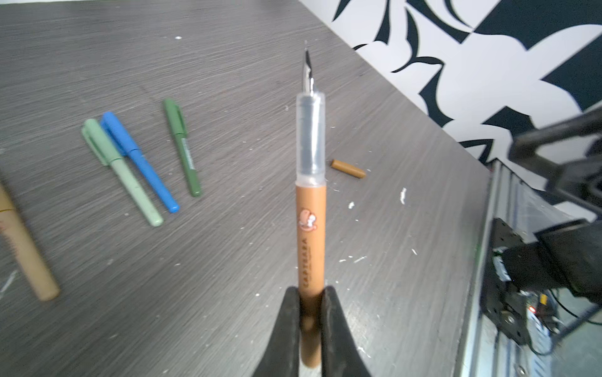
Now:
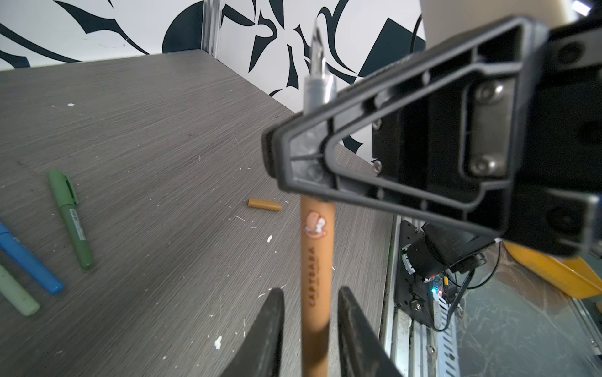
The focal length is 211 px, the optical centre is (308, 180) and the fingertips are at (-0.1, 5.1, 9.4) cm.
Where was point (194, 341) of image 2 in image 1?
[282, 287]
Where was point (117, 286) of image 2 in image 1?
[218, 218]
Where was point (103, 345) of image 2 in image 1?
[210, 269]
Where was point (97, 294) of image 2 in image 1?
[203, 221]
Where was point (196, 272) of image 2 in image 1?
[284, 222]
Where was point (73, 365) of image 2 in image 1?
[187, 279]
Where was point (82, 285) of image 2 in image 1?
[192, 211]
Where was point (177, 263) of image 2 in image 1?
[267, 210]
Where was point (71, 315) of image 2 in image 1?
[185, 234]
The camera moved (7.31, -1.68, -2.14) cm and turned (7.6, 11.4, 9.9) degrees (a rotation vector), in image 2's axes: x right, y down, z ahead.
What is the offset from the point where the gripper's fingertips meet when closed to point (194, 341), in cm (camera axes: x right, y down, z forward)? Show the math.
Match in image 1: (282, 287)
Lens distortion: small
Corrected for the turn = (282, 287) rotated by (-7.6, -11.4, -9.9) degrees = (258, 337)
Shift in x = 258 - 194 = 64 px
Pixels from centre = 258 - 308 = -50 px
Depth = (focal length * move right - pixels from centre * move ahead) / shift = (211 * 7.31 - (-50) * (-2.14)) / 64 = (1542.41 - 107) / 64 = 1435.41 / 64 = 22.4 cm
Right of the camera ~ -12.3 cm
Down from the camera ~ 16.1 cm
From the fingertips = (right, down, depth) - fingertips = (-12.3, 16.1, 22.4) - (-0.1, 5.1, 9.4) = (-12.2, 11.0, 13.0) cm
Between the fingers? no
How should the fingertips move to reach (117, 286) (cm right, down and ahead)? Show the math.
Match in image 1: (218, 218)
Lens distortion: small
Corrected for the turn = (218, 218) rotated by (-7.6, -11.4, -9.9) degrees = (170, 276)
Shift in x = 170 - 117 = 53 px
Pixels from centre = 170 - 308 = -138 px
Depth = (focal length * move right - pixels from centre * move ahead) / shift = (211 * 7.31 - (-138) * (-2.14)) / 53 = (1542.41 - 295.32) / 53 = 1247.09 / 53 = 23.5 cm
Right of the camera ~ -21.5 cm
Down from the camera ~ 11.1 cm
From the fingertips = (right, down, depth) - fingertips = (-21.5, 11.1, 23.5) - (-0.1, 5.1, 9.4) = (-21.4, 6.0, 14.1) cm
Between the fingers? no
